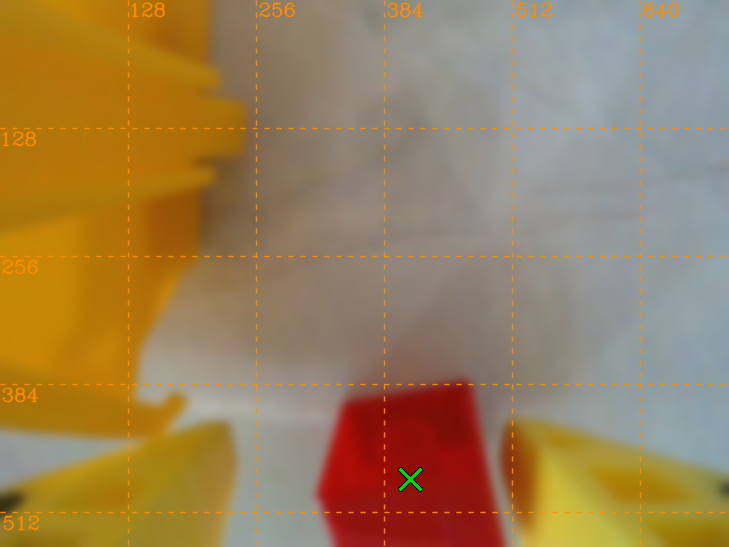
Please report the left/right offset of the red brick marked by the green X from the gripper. 0.8 cm right
